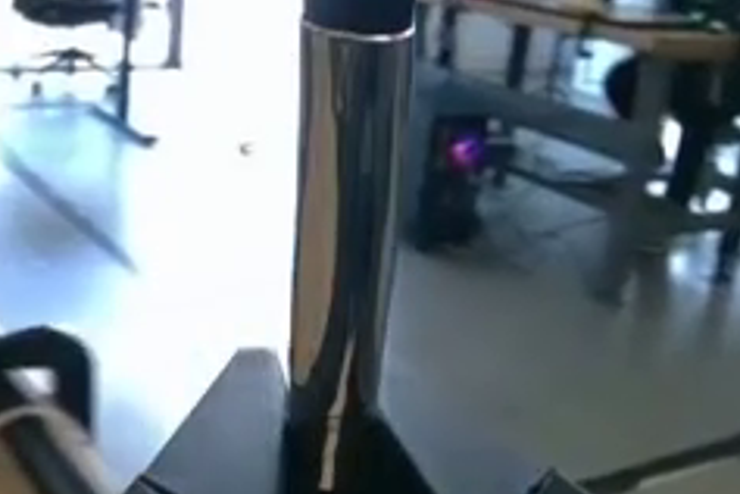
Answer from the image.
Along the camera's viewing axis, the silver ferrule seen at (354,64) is 0.08 meters out.
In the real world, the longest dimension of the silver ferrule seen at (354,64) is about 0.03 meters.
